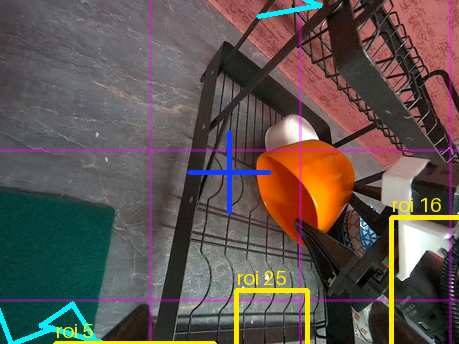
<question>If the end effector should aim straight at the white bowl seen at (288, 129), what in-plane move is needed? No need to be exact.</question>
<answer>Move the gripper 51 millimeters right and 7 millimeters up.</answer>
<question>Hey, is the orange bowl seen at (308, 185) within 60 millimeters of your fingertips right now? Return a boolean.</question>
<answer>False</answer>
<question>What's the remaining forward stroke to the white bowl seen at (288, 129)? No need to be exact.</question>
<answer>Approximately 309 millimeters.</answer>
